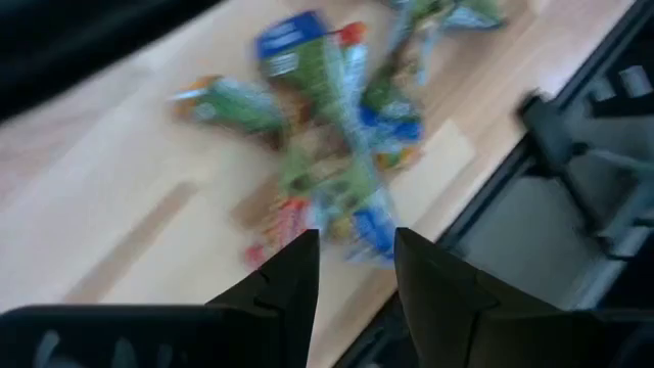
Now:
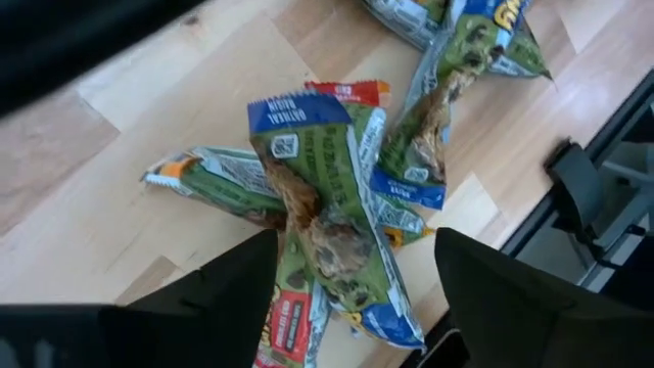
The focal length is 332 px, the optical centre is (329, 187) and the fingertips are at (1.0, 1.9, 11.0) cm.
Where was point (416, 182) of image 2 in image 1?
[399, 116]
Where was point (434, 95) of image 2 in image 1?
[407, 38]
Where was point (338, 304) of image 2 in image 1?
[333, 206]
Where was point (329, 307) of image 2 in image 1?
[326, 214]
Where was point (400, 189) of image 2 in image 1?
[385, 123]
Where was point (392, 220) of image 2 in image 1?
[378, 144]
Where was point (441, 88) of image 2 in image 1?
[412, 31]
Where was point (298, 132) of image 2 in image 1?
[293, 48]
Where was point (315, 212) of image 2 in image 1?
[308, 116]
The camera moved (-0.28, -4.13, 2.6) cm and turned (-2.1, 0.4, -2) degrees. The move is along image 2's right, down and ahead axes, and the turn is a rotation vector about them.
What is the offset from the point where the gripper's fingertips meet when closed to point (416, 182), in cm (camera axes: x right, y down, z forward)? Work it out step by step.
In image 1: (399, 116)
Lens distortion: small
Corrected for the turn = (399, 116) rotated by (2.1, -0.4, 2) degrees = (400, 106)
Shift in y = 106 - 182 = -76 px
Pixels from centre = 106 - 187 = -81 px
Depth = (focal length * move down - pixels from centre * move ahead) / shift = (332 * (-4.13) - (-81) * 2.6) / (-76) = (-1371.16 - (-210.6)) / (-76) = -1160.56 / (-76) = 15.3 cm
Right of the camera = (x - centre x) * depth / focal length = (416 - 329) * 15.3 / 332 = 4.0 cm
Down from the camera = (y - centre y) * depth / focal length = (182 - 187) * 15.3 / 332 = -0.2 cm
From the fingertips = (right, down, depth) - fingertips = (4.0, -0.2, 15.3) - (1.0, 1.9, 11.0) = (3.0, -2.1, 4.3) cm
Would the fingertips close on that exact spot? no
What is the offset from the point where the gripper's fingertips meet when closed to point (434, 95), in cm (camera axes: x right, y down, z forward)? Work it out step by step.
In image 1: (407, 38)
Lens distortion: small
Corrected for the turn = (407, 38) rotated by (2.1, -0.4, 2) degrees = (411, 26)
Shift in y = 26 - 95 = -69 px
Pixels from centre = 26 - 187 = -161 px
Depth = (focal length * move down - pixels from centre * move ahead) / shift = (332 * (-4.13) - (-161) * 2.6) / (-69) = (-1371.16 - (-418.6)) / (-69) = -952.56 / (-69) = 13.8 cm
Right of the camera = (x - centre x) * depth / focal length = (434 - 329) * 13.8 / 332 = 4.4 cm
Down from the camera = (y - centre y) * depth / focal length = (95 - 187) * 13.8 / 332 = -3.8 cm
From the fingertips = (right, down, depth) - fingertips = (4.4, -3.8, 13.8) - (1.0, 1.9, 11.0) = (3.4, -5.7, 2.8) cm
Would the fingertips close on that exact spot? no
